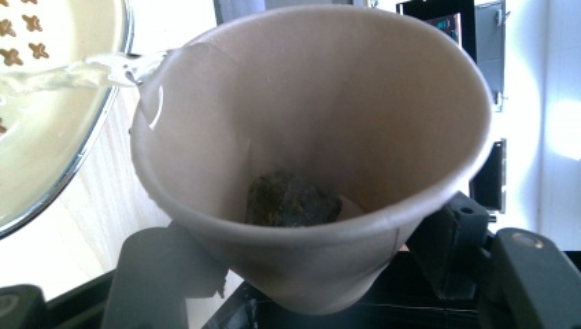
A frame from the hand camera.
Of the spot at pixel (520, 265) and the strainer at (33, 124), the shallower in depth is the spot at pixel (520, 265).
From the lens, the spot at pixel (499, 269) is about 0.06 m away.
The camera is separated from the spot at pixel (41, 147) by 0.12 m.
